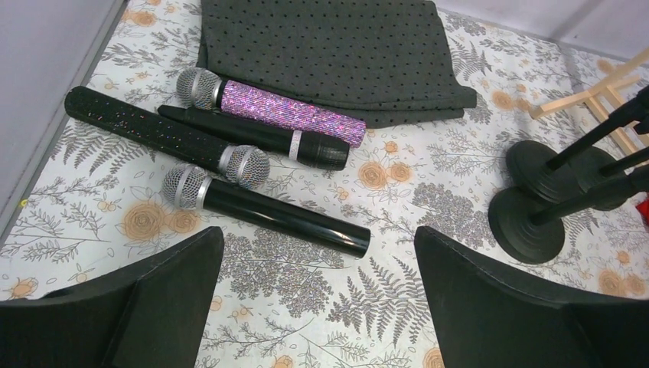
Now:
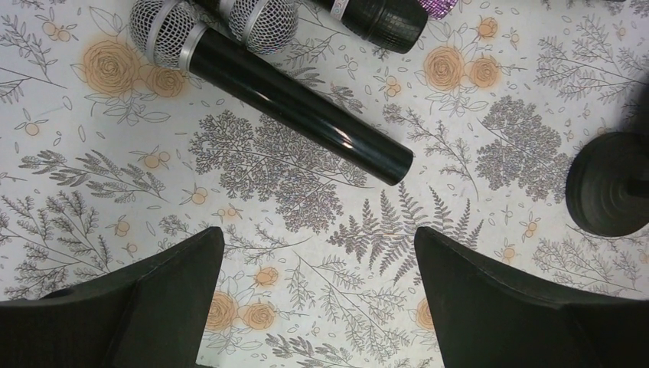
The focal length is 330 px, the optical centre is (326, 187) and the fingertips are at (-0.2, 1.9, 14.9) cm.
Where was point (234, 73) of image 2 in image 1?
[234, 201]
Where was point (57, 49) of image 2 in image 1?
[106, 217]
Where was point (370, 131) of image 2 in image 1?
[334, 220]
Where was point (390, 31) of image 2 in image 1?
[329, 157]
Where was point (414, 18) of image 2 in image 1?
[341, 146]
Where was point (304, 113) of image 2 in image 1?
[286, 219]
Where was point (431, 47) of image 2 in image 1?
[359, 165]
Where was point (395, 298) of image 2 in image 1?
[400, 361]
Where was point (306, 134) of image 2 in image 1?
[291, 233]
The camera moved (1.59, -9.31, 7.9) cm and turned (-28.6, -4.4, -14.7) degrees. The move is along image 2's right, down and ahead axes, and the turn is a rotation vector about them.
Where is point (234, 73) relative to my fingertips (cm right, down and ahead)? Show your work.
Same point in image 1: (234, 201)
Lens distortion: small
With the camera's turn undone = (234, 201) rotated by (28.6, 4.4, 14.7) degrees = (273, 3)
Disparity in y = 3 - 73 = -70 px
Pixels from centre = 3 - 187 = -184 px
Depth = (focal length · move down - pixels from centre · move ahead) / disparity = (330 · (-9.31) - (-184) · 7.9) / (-70) = (-3072.3 - (-1453.6)) / (-70) = -1618.7 / (-70) = 23.1 cm
Right of the camera = (x - centre x) · depth / focal length = (234 - 326) · 23.1 / 330 = -6.4 cm
Down from the camera = (y - centre y) · depth / focal length = (73 - 187) · 23.1 / 330 = -8.0 cm
Offset = (right, down, depth) - fingertips = (-6.4, -8.0, 23.1) - (-0.2, 1.9, 14.9) = (-6.2, -9.9, 8.2) cm
Between the fingers? no
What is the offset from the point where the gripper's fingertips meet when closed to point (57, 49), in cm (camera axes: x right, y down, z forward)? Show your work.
Same point in image 1: (106, 217)
Lens distortion: small
With the camera's turn undone = (106, 217) rotated by (28.6, 4.4, 14.7) degrees = (138, -13)
Disparity in x = 138 - 57 = 81 px
Pixels from centre = 138 - 326 = -188 px
Depth = (focal length · move right - pixels from centre · move ahead) / disparity = (330 · 1.59 - (-188) · 7.9) / 81 = (524.7 - (-1485.2)) / 81 = 2009.9 / 81 = 24.8 cm
Right of the camera ≈ -20.5 cm
Down from the camera ≈ -10.5 cm
Offset = (right, down, depth) - fingertips = (-20.5, -10.5, 24.8) - (-0.2, 1.9, 14.9) = (-20.3, -12.4, 9.9) cm
Between the fingers? no
